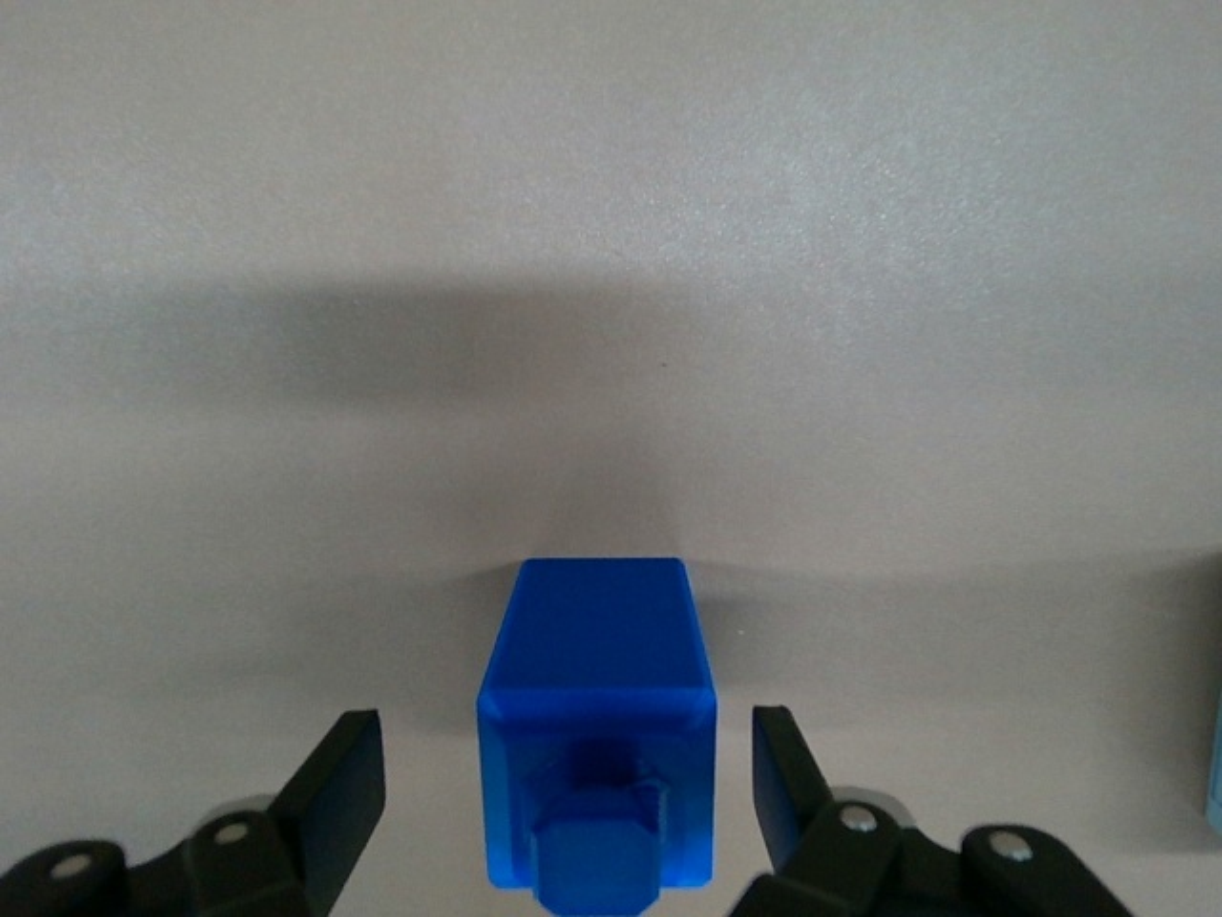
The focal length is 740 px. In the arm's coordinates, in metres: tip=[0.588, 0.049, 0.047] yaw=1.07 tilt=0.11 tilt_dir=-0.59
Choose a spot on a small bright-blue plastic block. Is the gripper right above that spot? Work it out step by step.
Small bright-blue plastic block: at (596, 755)
Spot straight below the gripper: (573, 712)
Offset right in the picture ≈ 0.006 m
Offset up in the picture ≈ 0.000 m
Picture right, in the arm's axes = (cos(yaw), sin(yaw)) = (cos(1.07), sin(1.07)) = (0.480, 0.877)
Picture up, in the arm's axes = (-sin(yaw), cos(yaw)) = (-0.877, 0.480)
Move = offset right · picture right + offset up · picture up = 0.006 · (0.480, 0.877) + 0.000 · (-0.877, 0.480) = (0.003, 0.005) m
Target = tip + move = (0.588, 0.049) + (0.003, 0.005) = (0.591, 0.054) m
Length of the move = √(0.003² + 0.005²) = 0.006 m
Lined up (within 0.02 m)? 0.006 < 0.02, so yes
